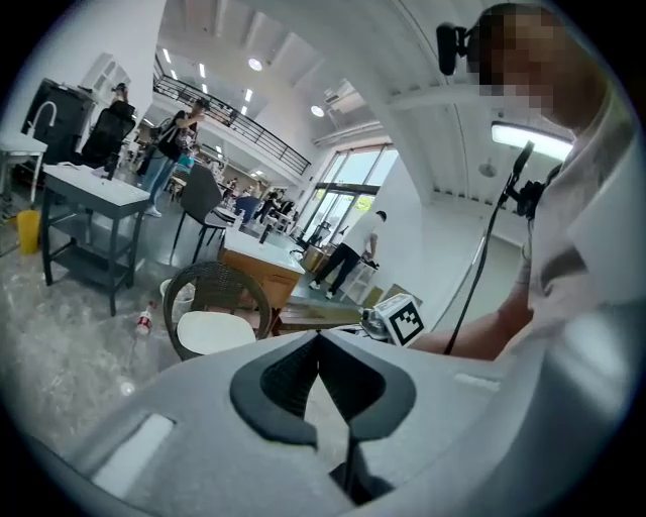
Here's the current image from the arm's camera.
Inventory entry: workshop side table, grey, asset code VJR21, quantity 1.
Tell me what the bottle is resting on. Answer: The bottle is on the floor.
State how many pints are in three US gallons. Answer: 24 US pints
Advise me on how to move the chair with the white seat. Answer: Hold it firmly by its frame or backrest, and lift it rather than dragging it across the floor.
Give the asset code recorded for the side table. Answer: VJR21
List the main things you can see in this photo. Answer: There are chairs, tables, a yellow bin, a bottle on the floor, several people, large windows and a railed balcony.
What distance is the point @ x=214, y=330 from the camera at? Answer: 2.1 feet.
